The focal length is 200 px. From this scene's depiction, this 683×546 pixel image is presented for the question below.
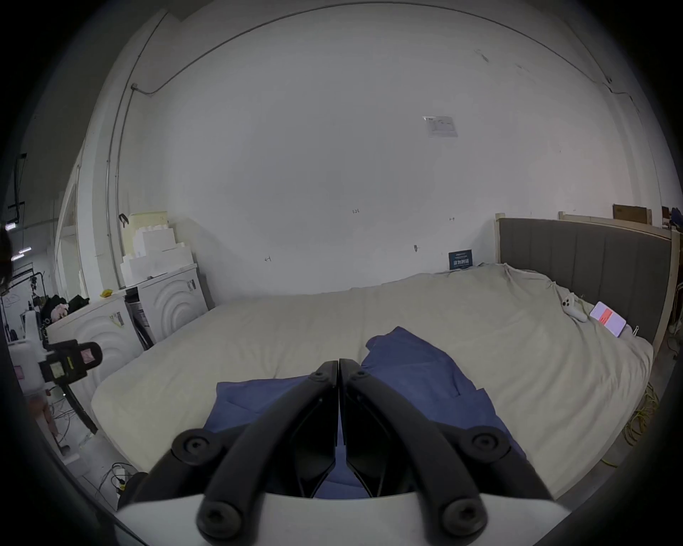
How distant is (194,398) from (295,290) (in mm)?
997

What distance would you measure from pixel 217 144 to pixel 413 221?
157.8cm

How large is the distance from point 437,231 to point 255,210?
4.001 ft

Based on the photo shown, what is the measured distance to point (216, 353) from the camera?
0.66 m

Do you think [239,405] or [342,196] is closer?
[239,405]

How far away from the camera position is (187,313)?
113.5 cm

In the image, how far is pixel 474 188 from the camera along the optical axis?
1085mm

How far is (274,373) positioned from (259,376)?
1.99 inches

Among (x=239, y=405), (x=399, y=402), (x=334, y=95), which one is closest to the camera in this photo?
(x=399, y=402)

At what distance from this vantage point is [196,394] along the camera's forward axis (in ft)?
1.42

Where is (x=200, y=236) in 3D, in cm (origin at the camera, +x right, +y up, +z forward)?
(-114.3, 30.3, 136.9)

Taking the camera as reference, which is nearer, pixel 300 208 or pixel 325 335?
pixel 325 335

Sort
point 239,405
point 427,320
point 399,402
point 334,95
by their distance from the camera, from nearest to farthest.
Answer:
point 399,402, point 239,405, point 427,320, point 334,95

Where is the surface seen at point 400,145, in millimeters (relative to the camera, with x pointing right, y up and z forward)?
(368, 808, 1085)

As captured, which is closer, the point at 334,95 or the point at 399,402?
the point at 399,402

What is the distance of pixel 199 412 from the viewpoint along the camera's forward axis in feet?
1.20

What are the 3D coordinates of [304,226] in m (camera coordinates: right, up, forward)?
(-0.242, 0.303, 1.268)

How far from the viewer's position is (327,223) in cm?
124.9

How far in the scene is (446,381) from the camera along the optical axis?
0.39 m

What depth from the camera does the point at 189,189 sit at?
1.29 metres

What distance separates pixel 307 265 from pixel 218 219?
31.30 inches

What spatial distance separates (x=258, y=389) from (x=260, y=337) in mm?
323

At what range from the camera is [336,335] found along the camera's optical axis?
710 mm
